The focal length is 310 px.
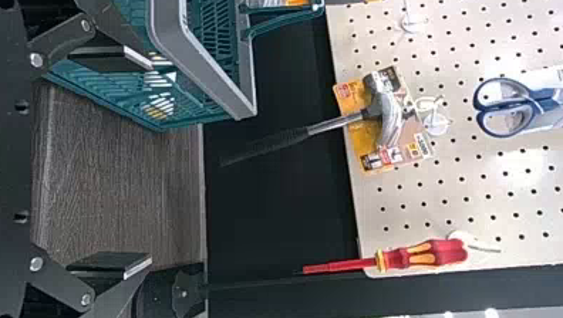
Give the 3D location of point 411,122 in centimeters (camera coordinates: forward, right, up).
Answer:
(38.8, 16.6, 4.6)

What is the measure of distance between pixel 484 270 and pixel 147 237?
474mm

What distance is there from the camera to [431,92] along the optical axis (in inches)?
18.67

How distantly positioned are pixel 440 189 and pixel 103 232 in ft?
1.440

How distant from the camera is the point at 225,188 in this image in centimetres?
55.6

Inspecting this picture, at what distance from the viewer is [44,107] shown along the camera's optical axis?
0.294 metres

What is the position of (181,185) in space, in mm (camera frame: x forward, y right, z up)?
(512, -165, -43)

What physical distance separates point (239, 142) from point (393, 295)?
35.9 cm

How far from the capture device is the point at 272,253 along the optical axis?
51.0 cm

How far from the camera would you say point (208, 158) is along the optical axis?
1.912ft

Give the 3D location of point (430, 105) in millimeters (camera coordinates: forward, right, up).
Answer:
(466, 228, 82)

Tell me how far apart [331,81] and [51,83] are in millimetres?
398

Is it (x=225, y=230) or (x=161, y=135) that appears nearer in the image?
(x=161, y=135)

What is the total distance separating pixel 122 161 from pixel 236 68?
0.196 m

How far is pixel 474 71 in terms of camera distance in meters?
0.466

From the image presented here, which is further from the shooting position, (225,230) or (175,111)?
(225,230)

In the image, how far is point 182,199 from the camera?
0.509 m

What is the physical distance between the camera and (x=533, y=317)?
223.7 cm

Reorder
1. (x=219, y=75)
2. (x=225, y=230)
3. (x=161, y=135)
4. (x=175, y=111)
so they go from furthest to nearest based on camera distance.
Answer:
(x=225, y=230), (x=161, y=135), (x=175, y=111), (x=219, y=75)

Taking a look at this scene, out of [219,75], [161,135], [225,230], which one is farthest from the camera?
[225,230]

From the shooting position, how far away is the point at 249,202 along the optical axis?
538 millimetres

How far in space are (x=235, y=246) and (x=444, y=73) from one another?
44.3cm
